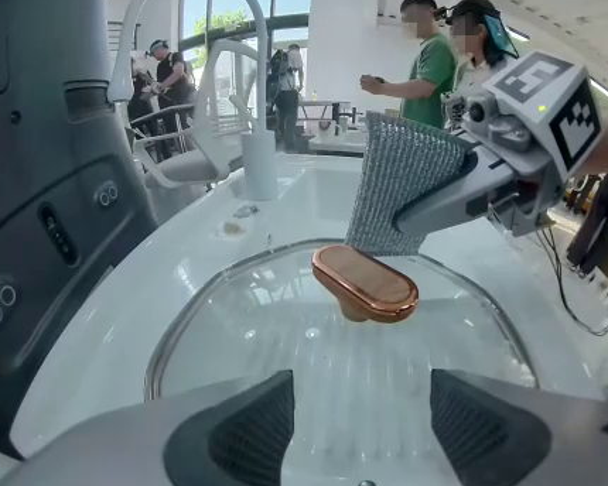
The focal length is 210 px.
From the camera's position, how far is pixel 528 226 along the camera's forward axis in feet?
0.452

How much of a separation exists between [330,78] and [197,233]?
4.564 meters

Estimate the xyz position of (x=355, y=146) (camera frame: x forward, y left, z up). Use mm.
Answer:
(916, -216, 447)

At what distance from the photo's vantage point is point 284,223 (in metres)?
0.372

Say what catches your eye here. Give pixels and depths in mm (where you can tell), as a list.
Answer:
- knob (366, 284): 111 mm
- glass lid (334, 332)
- cloth (399, 187): 157 mm

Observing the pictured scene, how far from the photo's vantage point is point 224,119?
3.059 feet

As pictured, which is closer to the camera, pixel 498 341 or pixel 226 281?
pixel 498 341

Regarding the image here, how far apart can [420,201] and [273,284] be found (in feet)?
0.562

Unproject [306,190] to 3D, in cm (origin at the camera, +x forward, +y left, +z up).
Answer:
(49.1, -0.3, 12.1)

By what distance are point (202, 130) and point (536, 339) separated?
3.638 ft

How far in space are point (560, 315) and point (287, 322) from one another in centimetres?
31.0

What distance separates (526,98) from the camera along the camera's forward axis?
0.266 feet

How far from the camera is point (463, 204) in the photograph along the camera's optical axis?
128mm

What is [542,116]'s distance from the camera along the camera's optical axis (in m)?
0.071

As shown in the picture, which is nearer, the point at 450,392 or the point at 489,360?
the point at 450,392

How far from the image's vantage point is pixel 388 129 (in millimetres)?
138

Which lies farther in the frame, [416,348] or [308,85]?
[308,85]

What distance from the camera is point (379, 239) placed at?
0.183m
